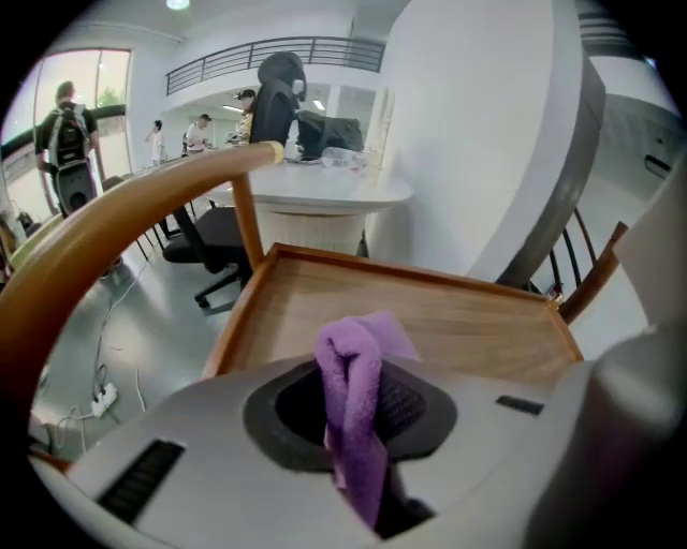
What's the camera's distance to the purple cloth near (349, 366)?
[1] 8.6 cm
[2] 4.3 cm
1
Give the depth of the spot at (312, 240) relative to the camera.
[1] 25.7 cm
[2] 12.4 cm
1
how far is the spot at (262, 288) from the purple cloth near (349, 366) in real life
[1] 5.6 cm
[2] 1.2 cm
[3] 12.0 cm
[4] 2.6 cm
3
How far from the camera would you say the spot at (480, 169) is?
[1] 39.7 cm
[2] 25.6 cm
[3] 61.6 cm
2
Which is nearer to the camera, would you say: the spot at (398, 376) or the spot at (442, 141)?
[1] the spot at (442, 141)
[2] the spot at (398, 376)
2
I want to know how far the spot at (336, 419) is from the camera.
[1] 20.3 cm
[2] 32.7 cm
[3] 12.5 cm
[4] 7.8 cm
4
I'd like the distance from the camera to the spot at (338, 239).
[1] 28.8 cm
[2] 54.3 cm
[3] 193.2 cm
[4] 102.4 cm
1
